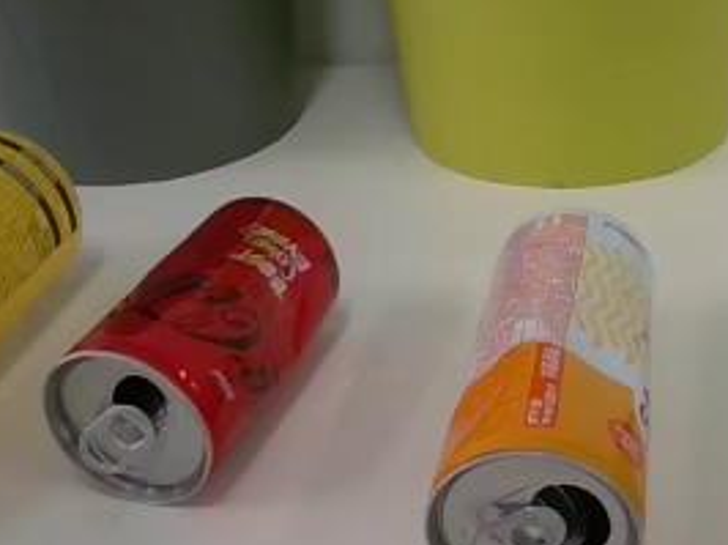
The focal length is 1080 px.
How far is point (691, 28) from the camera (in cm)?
44.4
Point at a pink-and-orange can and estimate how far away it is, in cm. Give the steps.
Pixel: (551, 417)
Opposite edges: (459, 398), (646, 429)
Size in pixels = √((646 − 459)² + (429 − 398)²) = 190 px
Physical size ≈ 4.8 cm
Depth = focal length × physical size ÷ size in pixels = 1080 × 4.8 ÷ 190 = 27.3 cm
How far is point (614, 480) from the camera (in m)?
0.246
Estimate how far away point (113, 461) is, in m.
0.314
